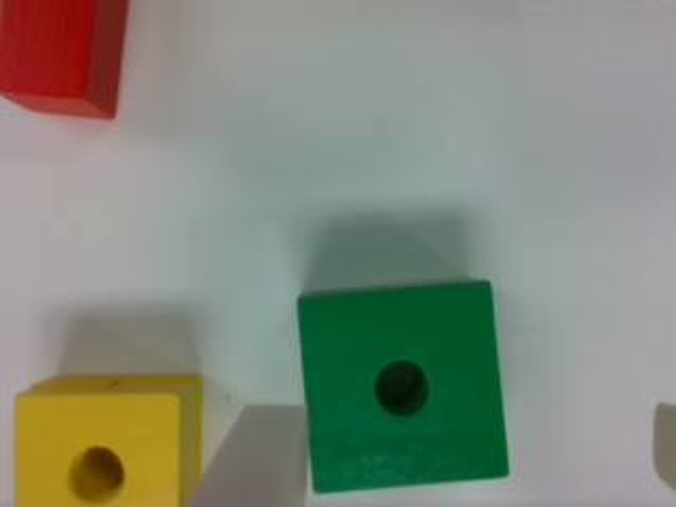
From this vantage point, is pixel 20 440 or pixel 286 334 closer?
pixel 20 440

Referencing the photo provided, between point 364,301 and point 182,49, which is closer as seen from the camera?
point 364,301

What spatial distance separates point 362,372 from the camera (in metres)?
0.186

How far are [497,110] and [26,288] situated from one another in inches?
6.53

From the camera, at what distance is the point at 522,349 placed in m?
0.215

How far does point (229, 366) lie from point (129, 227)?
0.185 feet

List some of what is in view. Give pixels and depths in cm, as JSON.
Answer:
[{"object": "green block", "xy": [398, 400], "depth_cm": 20.3}]

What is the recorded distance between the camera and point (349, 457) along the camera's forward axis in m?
0.186

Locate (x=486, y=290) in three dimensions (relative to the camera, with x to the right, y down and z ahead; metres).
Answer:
(0.042, 0.011, 0.186)

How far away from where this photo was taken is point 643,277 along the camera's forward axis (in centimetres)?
21.6

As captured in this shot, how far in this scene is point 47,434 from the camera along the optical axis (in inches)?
7.31

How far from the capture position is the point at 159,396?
186 millimetres

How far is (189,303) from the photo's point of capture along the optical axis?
0.704 feet

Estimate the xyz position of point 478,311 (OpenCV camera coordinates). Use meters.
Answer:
(0.040, 0.017, 0.186)

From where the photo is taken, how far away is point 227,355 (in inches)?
8.45

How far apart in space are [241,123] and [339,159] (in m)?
0.034

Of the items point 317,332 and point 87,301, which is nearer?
point 317,332

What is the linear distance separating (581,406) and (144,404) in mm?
139
